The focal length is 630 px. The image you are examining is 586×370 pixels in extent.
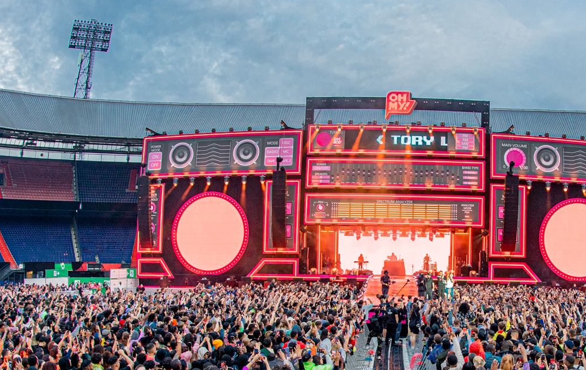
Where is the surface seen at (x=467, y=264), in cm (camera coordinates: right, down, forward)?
(1180, 541, 4101)

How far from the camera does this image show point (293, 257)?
1579 inches

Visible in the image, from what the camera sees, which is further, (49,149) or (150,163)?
(49,149)

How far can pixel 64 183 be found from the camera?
5797 cm

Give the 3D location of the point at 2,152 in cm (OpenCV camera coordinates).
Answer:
(-2417, -249, 5882)

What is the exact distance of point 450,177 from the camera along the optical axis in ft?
127

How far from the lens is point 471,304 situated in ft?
78.9

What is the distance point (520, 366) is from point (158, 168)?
36.2 metres

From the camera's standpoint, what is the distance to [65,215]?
58.0 m

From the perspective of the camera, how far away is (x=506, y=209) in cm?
3784

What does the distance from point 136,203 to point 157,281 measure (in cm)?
1435

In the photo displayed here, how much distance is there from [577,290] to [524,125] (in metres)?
36.1

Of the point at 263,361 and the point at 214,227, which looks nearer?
the point at 263,361

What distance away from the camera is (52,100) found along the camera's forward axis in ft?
218

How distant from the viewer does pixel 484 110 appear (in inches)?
1568

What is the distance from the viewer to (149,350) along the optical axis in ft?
39.0

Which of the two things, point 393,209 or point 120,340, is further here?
point 393,209

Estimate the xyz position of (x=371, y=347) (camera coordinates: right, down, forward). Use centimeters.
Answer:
(269, 561, 2106)

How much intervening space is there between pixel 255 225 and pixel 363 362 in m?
23.6

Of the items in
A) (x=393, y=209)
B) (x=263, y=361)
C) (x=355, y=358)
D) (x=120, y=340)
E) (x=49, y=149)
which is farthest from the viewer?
(x=49, y=149)

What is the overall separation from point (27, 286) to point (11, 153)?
88.7 ft

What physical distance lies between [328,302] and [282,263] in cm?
1577

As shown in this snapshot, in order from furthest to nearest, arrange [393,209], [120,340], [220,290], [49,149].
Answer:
[49,149] → [393,209] → [220,290] → [120,340]
